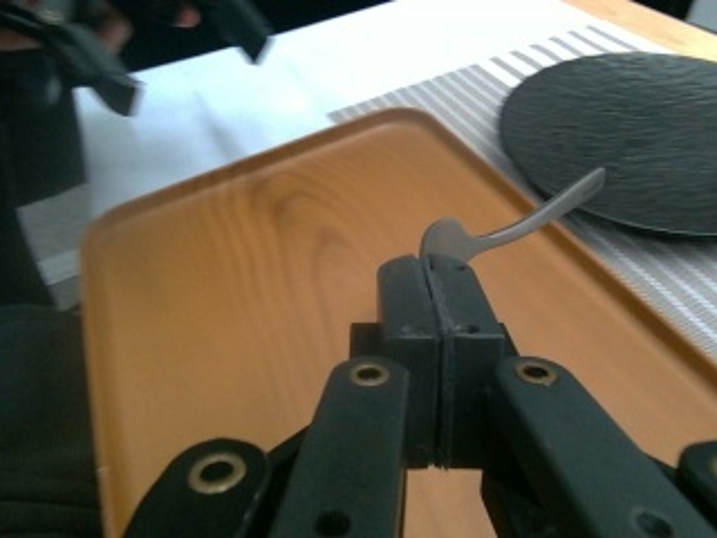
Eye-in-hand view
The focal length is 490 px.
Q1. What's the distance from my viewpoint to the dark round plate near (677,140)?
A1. approximately 32.2 centimetres

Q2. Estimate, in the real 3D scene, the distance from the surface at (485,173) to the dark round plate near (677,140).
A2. approximately 13.4 centimetres

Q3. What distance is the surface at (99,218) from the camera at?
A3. approximately 33.9 centimetres

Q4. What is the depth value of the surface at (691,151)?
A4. approximately 31.3 centimetres

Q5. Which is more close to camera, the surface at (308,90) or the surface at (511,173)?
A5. the surface at (511,173)

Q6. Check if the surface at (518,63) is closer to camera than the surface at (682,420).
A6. no

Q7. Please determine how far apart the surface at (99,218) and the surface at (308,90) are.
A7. approximately 21.1 centimetres

